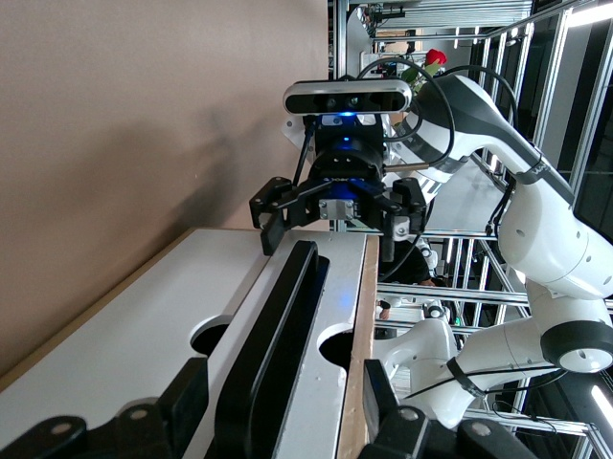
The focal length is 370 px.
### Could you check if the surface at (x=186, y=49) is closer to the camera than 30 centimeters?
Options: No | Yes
No

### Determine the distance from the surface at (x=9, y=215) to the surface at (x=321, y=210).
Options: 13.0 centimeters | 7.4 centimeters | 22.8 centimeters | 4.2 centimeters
22.8 centimeters

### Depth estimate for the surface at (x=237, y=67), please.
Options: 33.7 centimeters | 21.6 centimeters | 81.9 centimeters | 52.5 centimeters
52.5 centimeters

